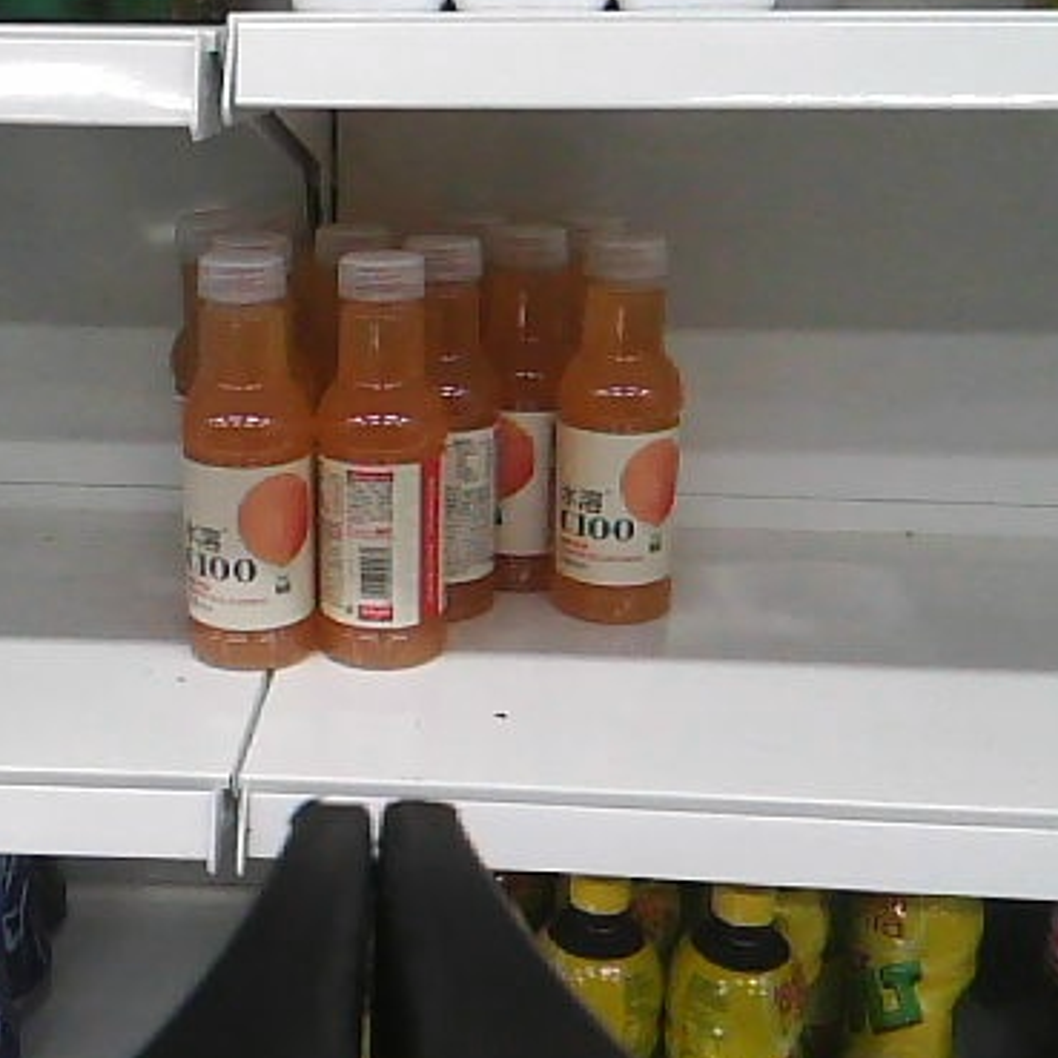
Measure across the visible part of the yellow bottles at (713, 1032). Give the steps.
Actual size ≈ 6.2 cm
Opposite edges: (666, 1032), (798, 1032)
Size in the image = 798 − 666 = 132 px
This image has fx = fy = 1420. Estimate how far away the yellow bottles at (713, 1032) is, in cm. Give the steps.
Depth = focal length × actual size / size in the image = 1420 × 6.2 / 132 = 66.7 cm
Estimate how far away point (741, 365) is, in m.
0.860
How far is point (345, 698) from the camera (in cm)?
66.5
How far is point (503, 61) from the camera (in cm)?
47.2
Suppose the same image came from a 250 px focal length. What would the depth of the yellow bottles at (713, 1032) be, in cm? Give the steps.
Depth = focal length × actual size / size in the image = 250 × 6.2 / 132 = 11.7 cm
